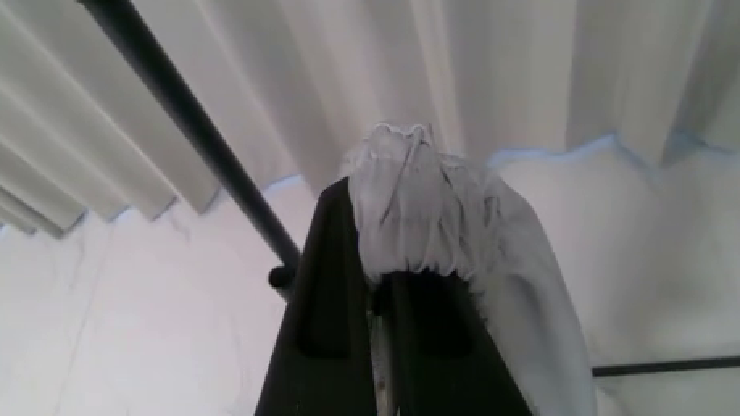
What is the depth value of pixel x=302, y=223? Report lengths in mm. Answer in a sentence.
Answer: The distance from the camera to pixel x=302, y=223 is 1450 millimetres.
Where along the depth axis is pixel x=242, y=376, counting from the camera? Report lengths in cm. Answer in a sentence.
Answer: Pixel x=242, y=376 has a depth from the camera of 126.5 centimetres.
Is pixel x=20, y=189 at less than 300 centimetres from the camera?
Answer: yes
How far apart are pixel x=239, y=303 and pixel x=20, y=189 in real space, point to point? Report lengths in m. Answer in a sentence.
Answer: Taking depth into account, pixel x=239, y=303 and pixel x=20, y=189 are 0.757 metres apart.
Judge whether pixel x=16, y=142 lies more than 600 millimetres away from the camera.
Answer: yes
